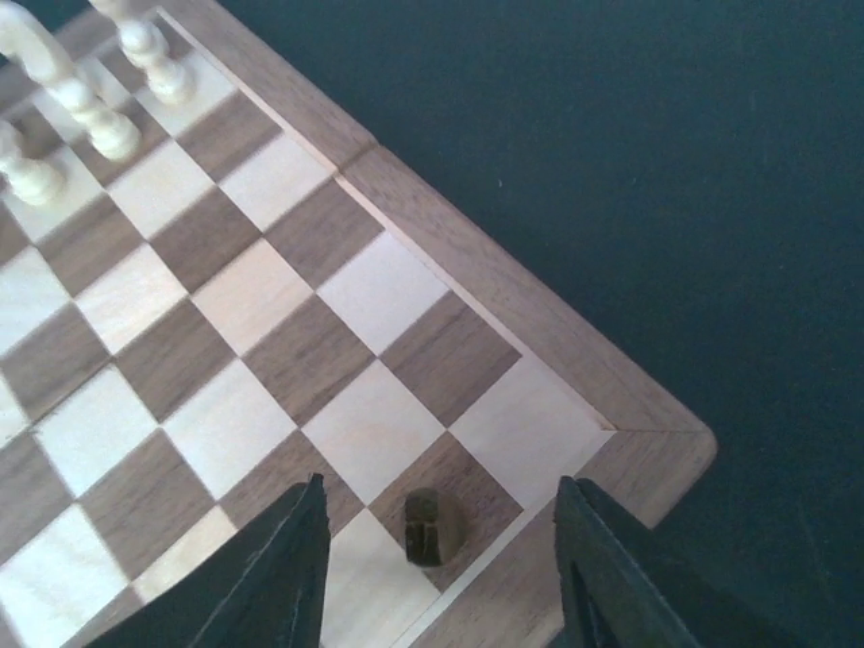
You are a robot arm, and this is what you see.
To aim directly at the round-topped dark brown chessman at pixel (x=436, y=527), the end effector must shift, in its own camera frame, down.
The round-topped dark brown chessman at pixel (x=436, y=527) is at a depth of eleven centimetres.
